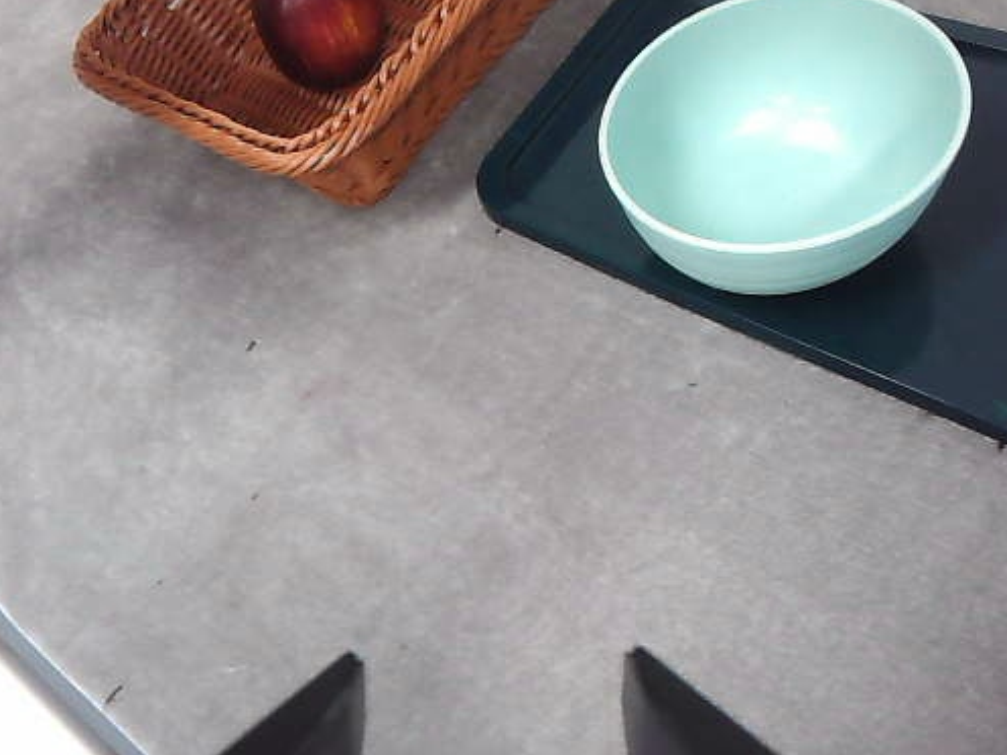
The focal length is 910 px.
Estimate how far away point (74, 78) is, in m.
0.549
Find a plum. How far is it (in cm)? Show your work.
Pixel: (321, 23)
Endpoints: (258, 36), (388, 36)
Span in the image = 388 - 258 = 130 px
Real span ~ 6.1 cm
Distance = focal length * real span / span in the image = 910 * 6.1 / 130 = 42.7 cm
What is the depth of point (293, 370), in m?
0.401
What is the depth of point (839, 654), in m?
0.287
